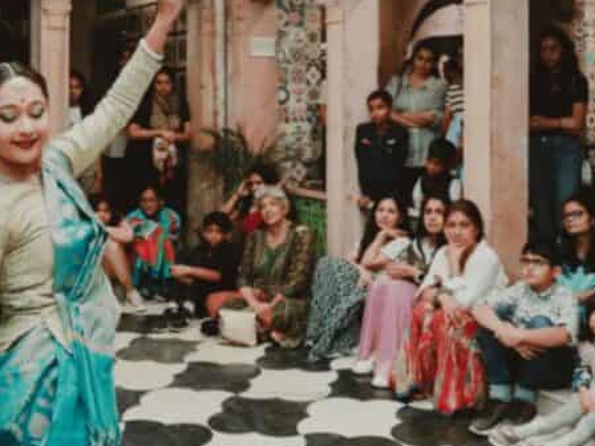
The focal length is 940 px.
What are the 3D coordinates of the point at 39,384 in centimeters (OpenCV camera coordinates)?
(-53, 33, 197)

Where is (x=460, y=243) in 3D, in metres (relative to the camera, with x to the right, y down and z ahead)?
(0.89, 0.11, 5.10)

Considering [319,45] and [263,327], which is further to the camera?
[319,45]

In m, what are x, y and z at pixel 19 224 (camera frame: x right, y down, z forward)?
(-0.57, 0.00, 1.97)

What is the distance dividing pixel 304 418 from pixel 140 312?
2886 millimetres

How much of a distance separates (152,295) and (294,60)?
2.36m

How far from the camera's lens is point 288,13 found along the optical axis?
26.9ft

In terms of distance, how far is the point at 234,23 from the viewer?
27.5ft

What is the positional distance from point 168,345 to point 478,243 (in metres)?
2.40

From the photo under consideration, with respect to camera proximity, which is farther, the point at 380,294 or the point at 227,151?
the point at 227,151

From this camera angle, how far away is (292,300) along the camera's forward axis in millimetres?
6392

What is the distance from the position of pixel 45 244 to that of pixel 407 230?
4.40m

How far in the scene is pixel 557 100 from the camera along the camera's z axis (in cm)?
576

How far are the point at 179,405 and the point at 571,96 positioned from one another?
300 cm

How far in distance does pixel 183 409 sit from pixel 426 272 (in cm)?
159

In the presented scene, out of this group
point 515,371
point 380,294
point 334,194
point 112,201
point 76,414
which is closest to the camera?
point 76,414

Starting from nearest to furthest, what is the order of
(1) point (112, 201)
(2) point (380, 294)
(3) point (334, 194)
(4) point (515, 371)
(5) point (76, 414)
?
(5) point (76, 414)
(4) point (515, 371)
(2) point (380, 294)
(3) point (334, 194)
(1) point (112, 201)

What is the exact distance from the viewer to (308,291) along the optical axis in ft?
21.5

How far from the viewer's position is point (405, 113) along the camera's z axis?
21.5ft

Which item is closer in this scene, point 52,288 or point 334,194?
point 52,288

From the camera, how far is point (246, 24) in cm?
837

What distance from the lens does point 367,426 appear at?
4724 millimetres

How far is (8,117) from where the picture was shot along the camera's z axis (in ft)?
6.60
